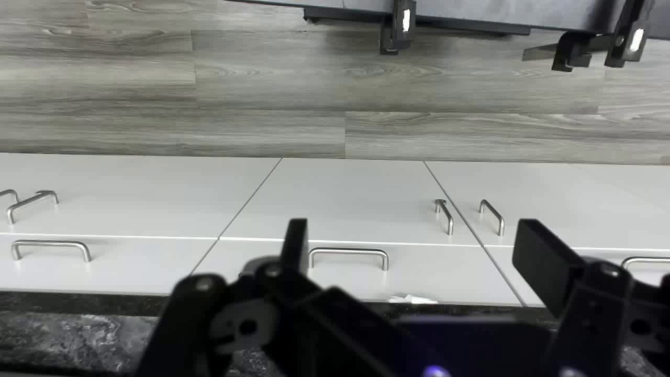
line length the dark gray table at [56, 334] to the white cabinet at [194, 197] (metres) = 0.338
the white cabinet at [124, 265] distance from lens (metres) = 0.503
